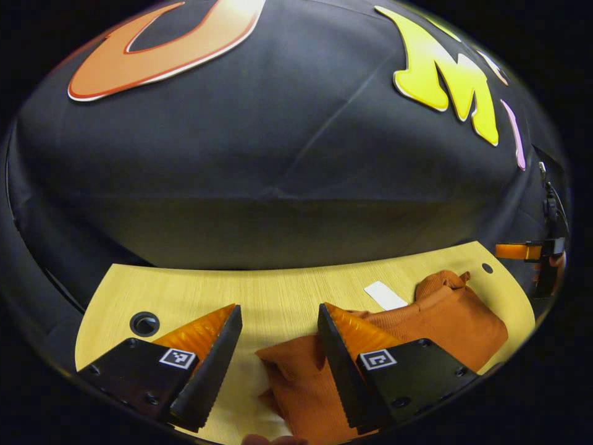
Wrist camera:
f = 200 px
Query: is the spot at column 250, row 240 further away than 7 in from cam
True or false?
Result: true
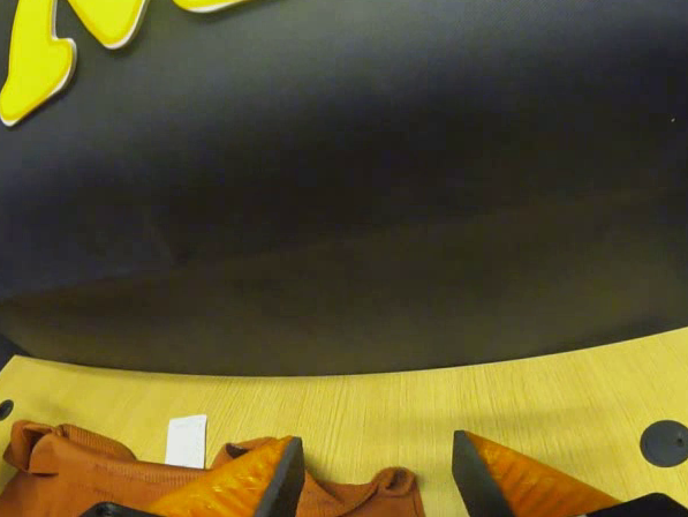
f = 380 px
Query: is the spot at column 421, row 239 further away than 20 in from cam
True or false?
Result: false
